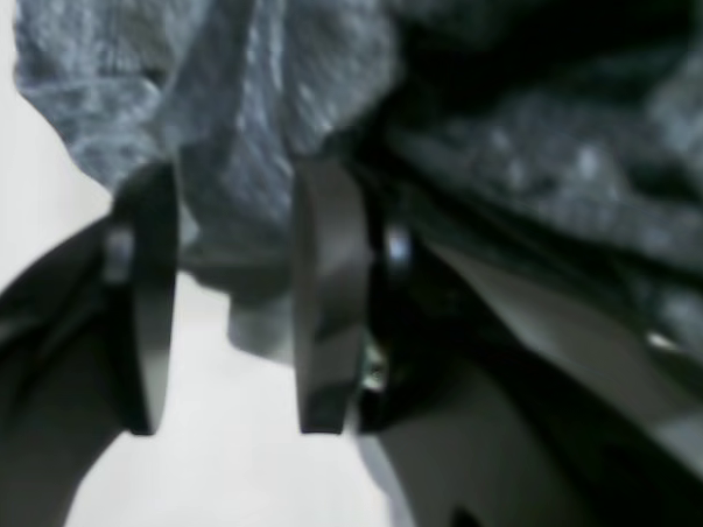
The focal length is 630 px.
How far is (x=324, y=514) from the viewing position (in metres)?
0.183

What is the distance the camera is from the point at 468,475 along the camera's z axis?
0.077m

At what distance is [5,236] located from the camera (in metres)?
0.235

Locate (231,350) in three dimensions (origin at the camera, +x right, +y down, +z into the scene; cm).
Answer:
(-3.6, 2.6, 18.7)

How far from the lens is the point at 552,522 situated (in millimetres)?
63

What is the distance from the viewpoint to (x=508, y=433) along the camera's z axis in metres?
0.069

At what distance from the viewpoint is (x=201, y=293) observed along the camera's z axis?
0.188 meters

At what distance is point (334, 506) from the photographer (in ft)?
0.591

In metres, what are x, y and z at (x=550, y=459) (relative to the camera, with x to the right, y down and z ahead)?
(0.018, 0.019, 0.064)

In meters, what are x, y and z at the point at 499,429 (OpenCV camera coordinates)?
(0.015, 0.018, 0.071)

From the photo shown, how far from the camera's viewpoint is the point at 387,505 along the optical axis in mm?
171

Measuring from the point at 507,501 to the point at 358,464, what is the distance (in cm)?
10.8

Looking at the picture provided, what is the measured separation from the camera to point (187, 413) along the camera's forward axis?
20.3 centimetres
